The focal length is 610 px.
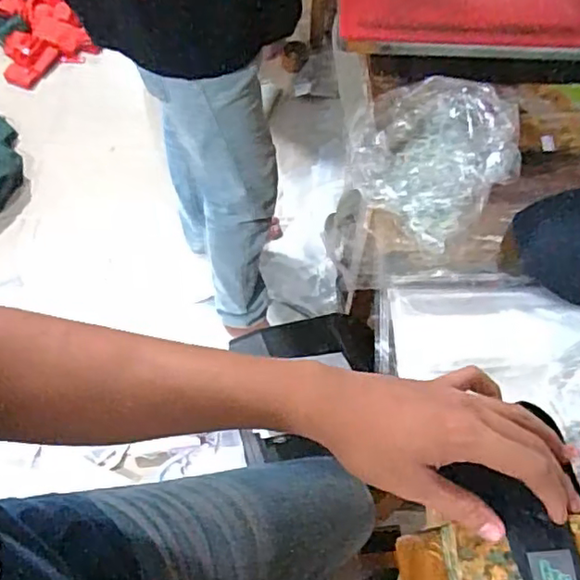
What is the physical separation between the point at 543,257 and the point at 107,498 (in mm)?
518

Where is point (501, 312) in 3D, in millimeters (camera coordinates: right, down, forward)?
(225, 26, 658)

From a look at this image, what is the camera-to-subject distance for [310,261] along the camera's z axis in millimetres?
1541

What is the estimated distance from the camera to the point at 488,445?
1.244 ft

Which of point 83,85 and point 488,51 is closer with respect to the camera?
point 488,51

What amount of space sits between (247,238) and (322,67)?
83.0 cm

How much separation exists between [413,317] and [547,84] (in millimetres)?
393

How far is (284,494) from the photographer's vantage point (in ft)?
2.076

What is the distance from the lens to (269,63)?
6.090 ft

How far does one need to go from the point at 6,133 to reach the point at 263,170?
1.039 metres

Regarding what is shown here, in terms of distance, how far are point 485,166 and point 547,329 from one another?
7.21 inches

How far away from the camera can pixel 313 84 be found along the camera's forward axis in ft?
6.017

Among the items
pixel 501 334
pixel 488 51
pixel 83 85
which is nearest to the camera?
pixel 501 334

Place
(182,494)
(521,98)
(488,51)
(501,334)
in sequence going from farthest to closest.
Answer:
(521,98) > (488,51) > (501,334) > (182,494)

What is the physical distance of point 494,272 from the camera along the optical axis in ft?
2.237

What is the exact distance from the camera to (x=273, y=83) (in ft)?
6.110

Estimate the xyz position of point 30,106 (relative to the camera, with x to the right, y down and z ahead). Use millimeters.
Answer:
(-788, -547, 1917)

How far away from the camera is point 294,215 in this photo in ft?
5.442

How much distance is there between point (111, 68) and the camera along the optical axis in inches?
74.84

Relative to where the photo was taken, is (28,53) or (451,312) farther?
(28,53)

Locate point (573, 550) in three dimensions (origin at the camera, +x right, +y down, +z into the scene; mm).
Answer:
(189, 173, 391)

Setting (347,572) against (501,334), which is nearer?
(501,334)

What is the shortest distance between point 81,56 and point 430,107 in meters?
1.517
